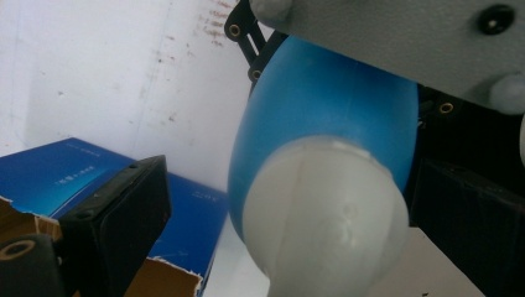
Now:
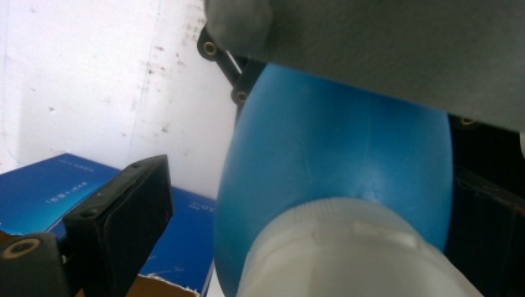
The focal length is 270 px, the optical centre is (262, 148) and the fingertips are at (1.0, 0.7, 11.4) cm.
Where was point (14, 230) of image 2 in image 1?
[25, 208]
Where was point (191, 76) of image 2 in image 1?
[200, 66]
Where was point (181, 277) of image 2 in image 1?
[185, 261]
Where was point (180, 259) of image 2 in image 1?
[184, 244]
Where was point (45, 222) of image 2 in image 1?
[53, 202]
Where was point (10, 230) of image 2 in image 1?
[22, 208]
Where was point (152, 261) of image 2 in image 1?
[158, 245]
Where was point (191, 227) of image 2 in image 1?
[194, 214]
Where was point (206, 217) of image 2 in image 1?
[208, 206]
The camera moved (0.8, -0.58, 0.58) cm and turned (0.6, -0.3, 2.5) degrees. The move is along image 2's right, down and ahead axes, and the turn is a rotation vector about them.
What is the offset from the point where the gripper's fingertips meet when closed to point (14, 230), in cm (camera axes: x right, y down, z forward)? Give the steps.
In image 1: (25, 208)
Lens distortion: small
With the camera's turn undone = (25, 208) rotated by (-0.6, 0.3, -2.5) degrees = (30, 221)
Shift in x = 30 - 14 = 16 px
Pixels from centre = 30 - 262 = -232 px
Depth = (focal length * move right - pixels from centre * move ahead) / shift = (270 * 0.8 - (-232) * 0.58) / 16 = (216 - (-134.56)) / 16 = 350.56 / 16 = 21.9 cm
Right of the camera ~ -20.4 cm
Down from the camera ~ 6.7 cm
Offset = (right, down, depth) - fingertips = (-20.4, 6.7, 21.9) - (1.0, 0.7, 11.4) = (-21.4, 6.0, 10.5) cm
Between the fingers? no
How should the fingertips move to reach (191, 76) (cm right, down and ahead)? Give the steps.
In image 1: (200, 66)
Lens distortion: small
With the camera's turn undone = (200, 66) rotated by (-0.6, 0.3, -2.5) degrees = (198, 72)
Shift in x = 198 - 191 = 7 px, too small to triangulate
Estimated depth ~ 34.0 cm
Right of the camera ~ -9.1 cm
Down from the camera ~ -9.2 cm
Offset = (right, down, depth) - fingertips = (-9.1, -9.2, 34.0) - (1.0, 0.7, 11.4) = (-10.1, -9.9, 22.6) cm
Between the fingers? no
